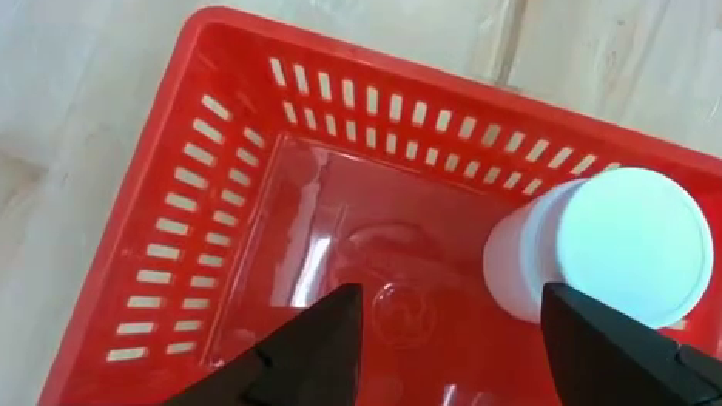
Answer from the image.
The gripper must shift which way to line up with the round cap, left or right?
Right
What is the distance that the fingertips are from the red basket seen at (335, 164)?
87 mm
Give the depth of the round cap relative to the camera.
107 mm
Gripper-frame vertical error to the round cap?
Up 16 mm
